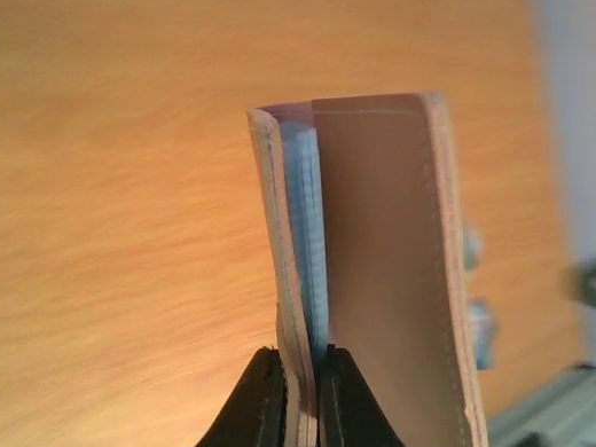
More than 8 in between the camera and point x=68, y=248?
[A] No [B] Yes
B
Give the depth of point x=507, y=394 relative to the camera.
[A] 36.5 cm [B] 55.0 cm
B
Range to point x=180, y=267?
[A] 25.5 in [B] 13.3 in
B
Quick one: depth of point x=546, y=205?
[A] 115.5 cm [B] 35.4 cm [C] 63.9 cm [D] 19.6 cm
C
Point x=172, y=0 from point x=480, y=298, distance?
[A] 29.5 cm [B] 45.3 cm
B
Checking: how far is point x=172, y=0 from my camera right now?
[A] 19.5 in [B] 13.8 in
B
